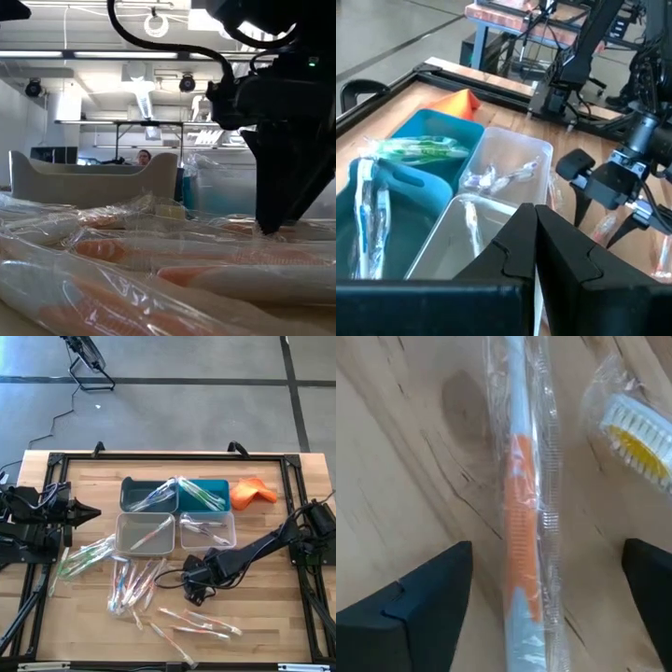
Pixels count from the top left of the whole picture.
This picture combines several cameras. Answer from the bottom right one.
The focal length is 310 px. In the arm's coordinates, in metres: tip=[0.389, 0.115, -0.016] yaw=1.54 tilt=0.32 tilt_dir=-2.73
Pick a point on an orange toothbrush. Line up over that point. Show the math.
Orange toothbrush: pixel (520, 517)
Where the gripper would land: (554, 550)
Offset right in the picture ~ -0.009 m
Offset up in the picture ~ 0.014 m
Picture right, in the arm's axes = (cos(yaw), sin(yaw)) = (cos(1.54), sin(1.54)) = (0.031, 1.000)
Picture up, in the arm's axes = (-sin(yaw), cos(yaw)) = (-1.000, 0.031)
Move = offset right * picture right + offset up * picture up = -0.009 * (0.031, 1.000) + 0.014 * (-1.000, 0.031) = (-0.014, -0.009) m
New position = tip + move = (0.389, 0.115) + (-0.014, -0.009) = (0.375, 0.106) m
Distance to move = sqrt((-0.014)**2 + (-0.009)**2) = 0.017 m
Lined up before moving (within 0.02 m)? 0.017 < 0.02, so yes
